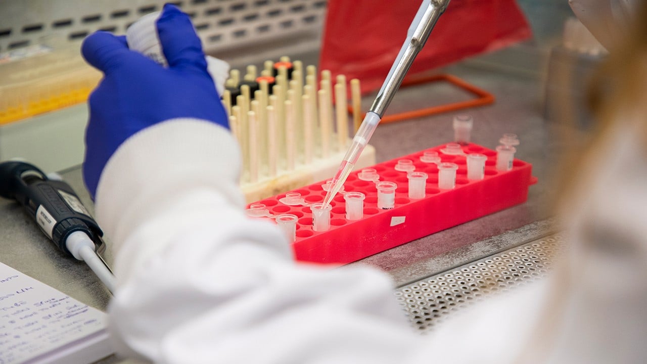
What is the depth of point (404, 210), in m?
0.767
